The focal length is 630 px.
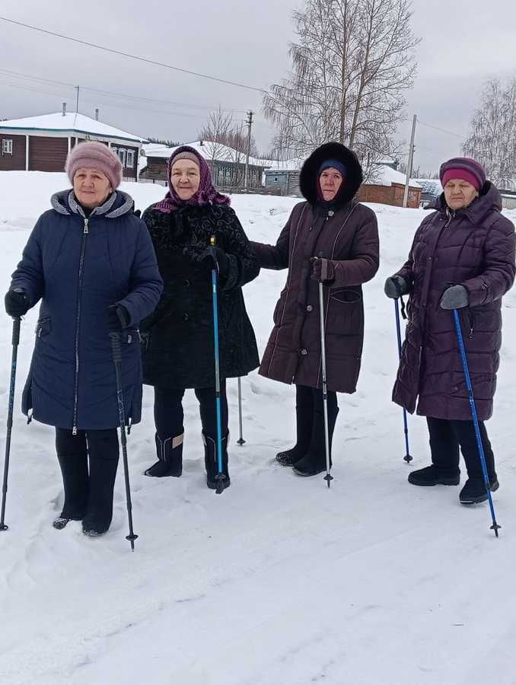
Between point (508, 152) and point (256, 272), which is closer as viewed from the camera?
point (256, 272)

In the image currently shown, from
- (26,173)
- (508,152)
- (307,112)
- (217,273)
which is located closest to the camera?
(217,273)

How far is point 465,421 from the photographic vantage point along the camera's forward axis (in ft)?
12.0

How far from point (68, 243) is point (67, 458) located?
1060mm

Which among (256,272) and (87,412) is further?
(256,272)

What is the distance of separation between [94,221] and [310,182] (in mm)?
1567

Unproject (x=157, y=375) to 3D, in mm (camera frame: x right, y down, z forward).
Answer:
(-574, 190, 3602)

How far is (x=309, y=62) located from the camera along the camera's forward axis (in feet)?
67.9

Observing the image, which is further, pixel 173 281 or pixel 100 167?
pixel 173 281

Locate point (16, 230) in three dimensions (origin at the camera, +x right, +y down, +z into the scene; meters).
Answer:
(-3.92, -1.82, 10.19)

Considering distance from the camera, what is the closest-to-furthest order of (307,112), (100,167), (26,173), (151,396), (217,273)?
(100,167), (217,273), (151,396), (26,173), (307,112)

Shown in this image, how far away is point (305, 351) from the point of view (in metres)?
3.96

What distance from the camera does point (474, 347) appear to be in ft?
11.7

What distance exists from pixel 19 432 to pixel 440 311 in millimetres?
2765

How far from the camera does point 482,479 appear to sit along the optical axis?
3.69 m

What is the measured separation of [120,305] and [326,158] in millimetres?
1756

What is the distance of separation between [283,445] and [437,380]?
1.34m

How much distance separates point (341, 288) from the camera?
3850 millimetres

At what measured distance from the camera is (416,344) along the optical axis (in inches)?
150

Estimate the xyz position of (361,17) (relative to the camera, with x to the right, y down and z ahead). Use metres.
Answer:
(3.28, -10.34, 19.98)

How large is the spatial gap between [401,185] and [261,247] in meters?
37.2

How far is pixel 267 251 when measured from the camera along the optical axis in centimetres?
413

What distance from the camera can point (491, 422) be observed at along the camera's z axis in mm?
5133
